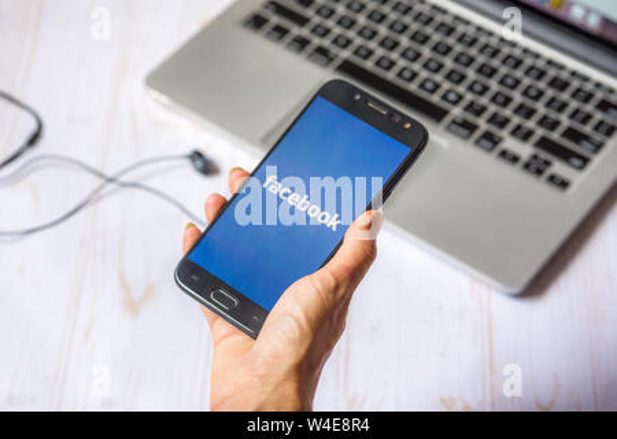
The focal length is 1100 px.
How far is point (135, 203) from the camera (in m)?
0.817
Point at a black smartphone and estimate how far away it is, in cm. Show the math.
Position in the image: (299, 203)
Endpoints: (206, 305), (390, 107)
Apparent size = sqrt((390 - 206)^2 + (305 - 107)^2) = 270 px
Physical size: about 17.4 cm
Depth = focal length * physical size / apparent size = 1100 * 17.4 / 270 = 70.9 cm
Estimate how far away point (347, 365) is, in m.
0.761
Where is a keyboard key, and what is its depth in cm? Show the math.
Position in the image: (394, 91)
Endpoints: (340, 65), (444, 115)
Apparent size = sqrt((444 - 340)^2 + (115 - 65)^2) = 115 px
Physical size: about 8.7 cm
Depth = focal length * physical size / apparent size = 1100 * 8.7 / 115 = 83.2 cm
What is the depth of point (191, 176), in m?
0.827
